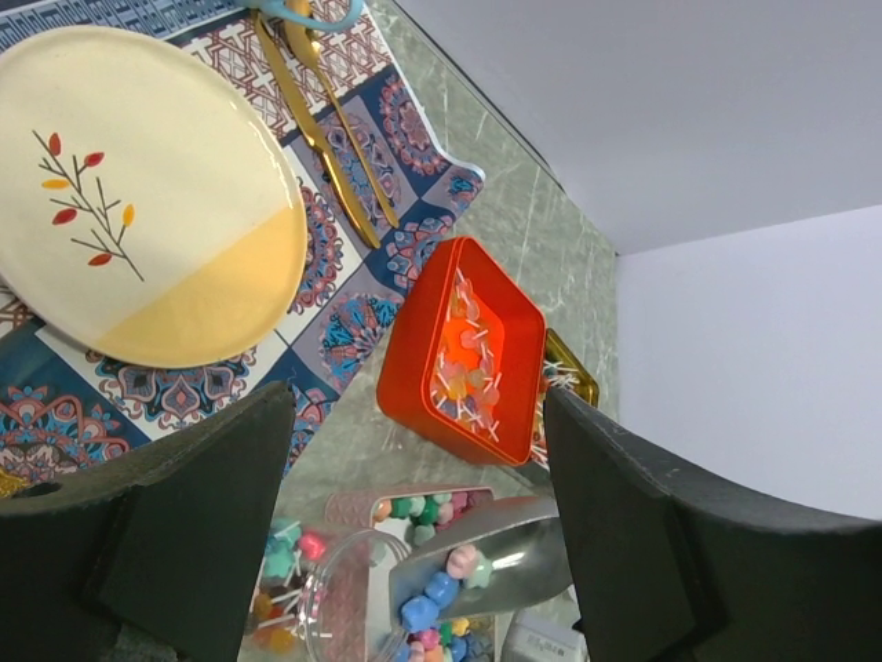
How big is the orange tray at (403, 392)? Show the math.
Real size ≈ 20.8 cm
Edges: (449, 451), (478, 243)
Size in pixels = √((478 - 449)² + (451 - 243)²) = 210 px
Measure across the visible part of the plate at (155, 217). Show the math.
Real size ≈ 20.7 cm
Edges: (153, 39), (153, 366)
Size in pixels = 366 - 39 = 327 px
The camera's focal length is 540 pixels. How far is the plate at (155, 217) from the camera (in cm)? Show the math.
Depth = focal length × real size / size in pixels = 540 × 20.7 / 327 = 34.2 cm
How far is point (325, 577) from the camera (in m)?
0.377
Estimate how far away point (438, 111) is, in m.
0.613
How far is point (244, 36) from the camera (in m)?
0.408
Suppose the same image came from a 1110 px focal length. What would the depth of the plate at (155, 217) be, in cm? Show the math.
Depth = focal length × real size / size in pixels = 1110 × 20.7 / 327 = 70.3 cm
